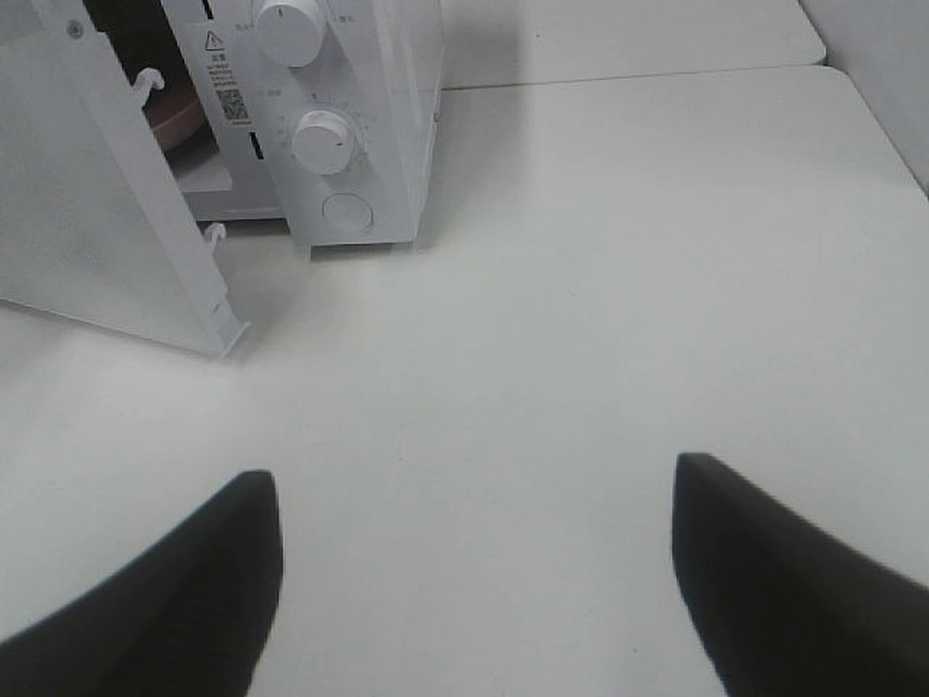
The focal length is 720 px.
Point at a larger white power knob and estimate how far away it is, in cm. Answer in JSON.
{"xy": [288, 25], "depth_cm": 40.1}
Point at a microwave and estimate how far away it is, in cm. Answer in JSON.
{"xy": [118, 112], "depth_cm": 34.4}
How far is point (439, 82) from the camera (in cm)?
64.6
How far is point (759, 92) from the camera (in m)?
0.656
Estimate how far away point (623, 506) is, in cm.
39.0
